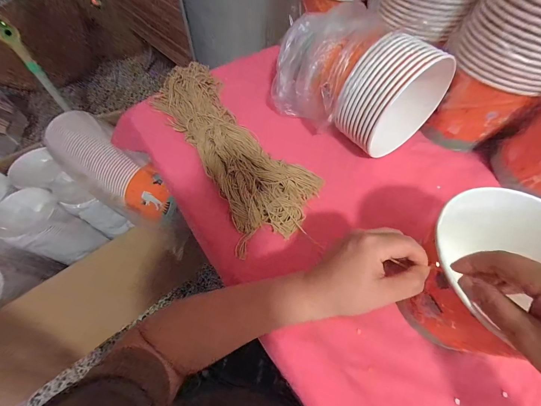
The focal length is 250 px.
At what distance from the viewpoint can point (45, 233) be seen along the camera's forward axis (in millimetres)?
727

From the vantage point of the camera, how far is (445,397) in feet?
0.915

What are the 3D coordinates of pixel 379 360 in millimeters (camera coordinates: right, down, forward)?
(129, 187, 294)

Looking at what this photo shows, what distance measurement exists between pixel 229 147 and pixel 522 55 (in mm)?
441

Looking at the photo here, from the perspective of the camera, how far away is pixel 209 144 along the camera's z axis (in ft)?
1.346

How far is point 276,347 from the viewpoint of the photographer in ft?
1.005

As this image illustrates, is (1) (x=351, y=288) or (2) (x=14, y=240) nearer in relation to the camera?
(1) (x=351, y=288)

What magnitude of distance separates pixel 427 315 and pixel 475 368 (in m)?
0.108

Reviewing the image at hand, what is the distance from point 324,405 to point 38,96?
239.5 cm

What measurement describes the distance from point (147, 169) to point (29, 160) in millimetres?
517

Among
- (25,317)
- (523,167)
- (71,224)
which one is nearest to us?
(523,167)

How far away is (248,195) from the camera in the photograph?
1.186ft

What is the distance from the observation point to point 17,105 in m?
1.685

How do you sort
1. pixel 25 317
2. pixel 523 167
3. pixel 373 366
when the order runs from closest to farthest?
pixel 373 366 → pixel 523 167 → pixel 25 317

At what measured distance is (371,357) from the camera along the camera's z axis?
295mm

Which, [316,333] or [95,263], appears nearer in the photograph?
[316,333]

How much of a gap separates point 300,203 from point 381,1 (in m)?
0.376

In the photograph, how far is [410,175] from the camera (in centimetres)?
44.0

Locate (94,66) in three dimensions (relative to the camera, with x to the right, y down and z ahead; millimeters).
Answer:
(-1046, -813, 1470)

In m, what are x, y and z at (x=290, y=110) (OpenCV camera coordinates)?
(0.039, -0.177, 0.475)

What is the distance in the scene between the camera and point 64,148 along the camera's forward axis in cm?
68.9

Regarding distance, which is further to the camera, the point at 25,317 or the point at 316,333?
the point at 25,317

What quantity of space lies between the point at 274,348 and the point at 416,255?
0.201 meters
